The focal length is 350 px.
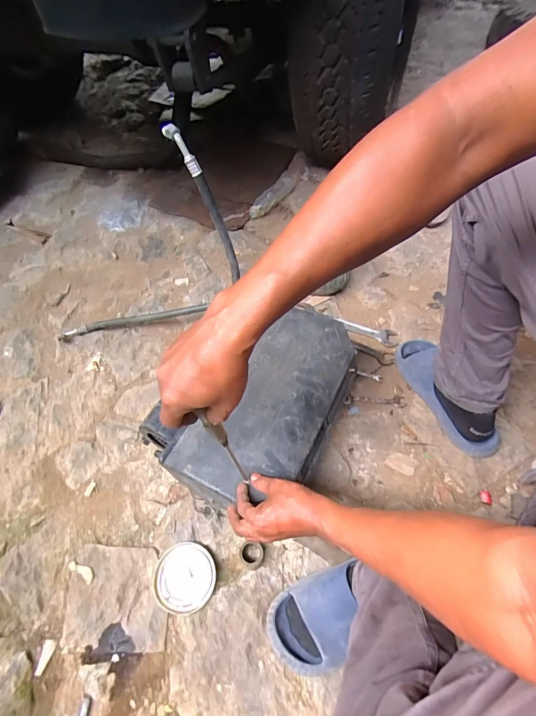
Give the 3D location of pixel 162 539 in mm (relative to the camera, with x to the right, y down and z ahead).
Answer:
(-195, 334, 649)

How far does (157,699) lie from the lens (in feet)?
1.756

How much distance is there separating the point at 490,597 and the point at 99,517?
66.6 cm

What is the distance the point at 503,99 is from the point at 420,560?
346 mm

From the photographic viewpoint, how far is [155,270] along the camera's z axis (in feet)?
3.509

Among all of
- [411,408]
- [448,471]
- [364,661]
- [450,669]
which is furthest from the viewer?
[411,408]

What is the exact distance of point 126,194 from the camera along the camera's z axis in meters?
1.294

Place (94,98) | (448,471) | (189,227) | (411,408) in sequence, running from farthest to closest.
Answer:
(94,98)
(189,227)
(411,408)
(448,471)

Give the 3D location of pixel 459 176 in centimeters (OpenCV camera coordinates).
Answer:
(15.0, -14.1, 27.6)

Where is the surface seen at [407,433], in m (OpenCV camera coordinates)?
(0.298, 0.161, 0.756)

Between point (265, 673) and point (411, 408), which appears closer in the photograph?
point (265, 673)

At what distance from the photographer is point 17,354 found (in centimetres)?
90.2

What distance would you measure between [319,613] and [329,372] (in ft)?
1.229

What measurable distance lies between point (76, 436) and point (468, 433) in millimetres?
817

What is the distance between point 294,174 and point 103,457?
3.678 feet

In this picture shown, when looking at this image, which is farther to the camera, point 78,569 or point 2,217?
point 2,217

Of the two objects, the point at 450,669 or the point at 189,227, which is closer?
the point at 450,669

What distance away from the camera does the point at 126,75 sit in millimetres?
1718

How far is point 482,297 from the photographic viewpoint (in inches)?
21.66

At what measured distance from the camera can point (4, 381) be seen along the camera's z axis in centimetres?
86.4

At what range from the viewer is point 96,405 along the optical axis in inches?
32.35

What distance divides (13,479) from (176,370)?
0.651 m

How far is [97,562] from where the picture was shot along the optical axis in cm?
63.2
